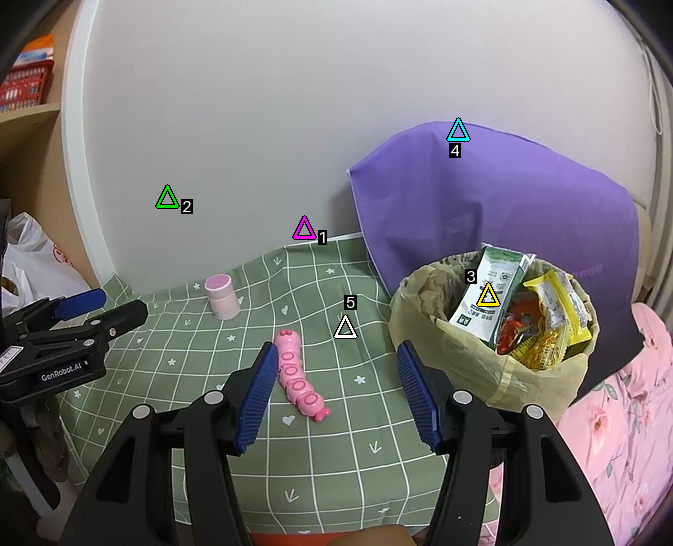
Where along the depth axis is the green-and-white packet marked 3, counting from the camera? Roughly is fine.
11 inches.
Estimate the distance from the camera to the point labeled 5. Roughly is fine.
16 inches.
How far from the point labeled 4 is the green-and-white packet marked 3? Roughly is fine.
11 inches.
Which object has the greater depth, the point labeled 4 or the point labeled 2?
The point labeled 2.
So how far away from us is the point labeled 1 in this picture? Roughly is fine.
18 inches.
